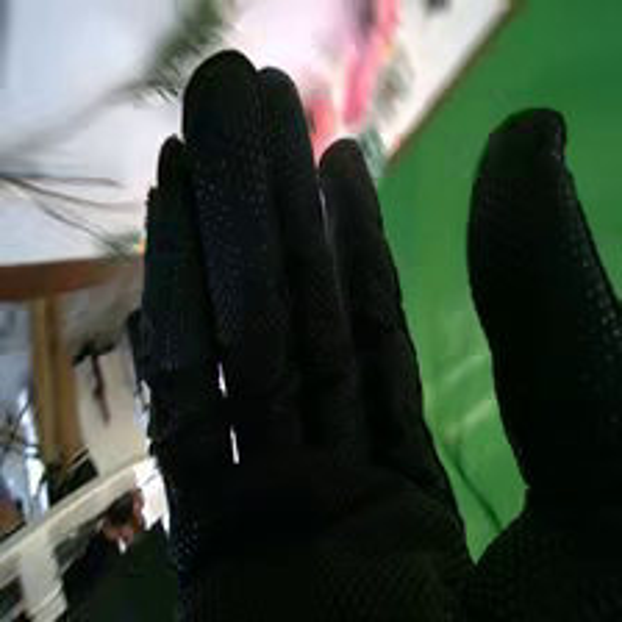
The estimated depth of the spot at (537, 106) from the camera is 106.3 cm.
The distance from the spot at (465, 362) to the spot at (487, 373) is 7.9 cm.
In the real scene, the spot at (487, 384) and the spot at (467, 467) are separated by 20.2 cm, point to point.
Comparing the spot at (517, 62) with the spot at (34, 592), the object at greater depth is the spot at (517, 62).
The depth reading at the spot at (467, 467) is 122.4 cm.
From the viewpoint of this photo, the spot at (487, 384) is 118.0 cm away.
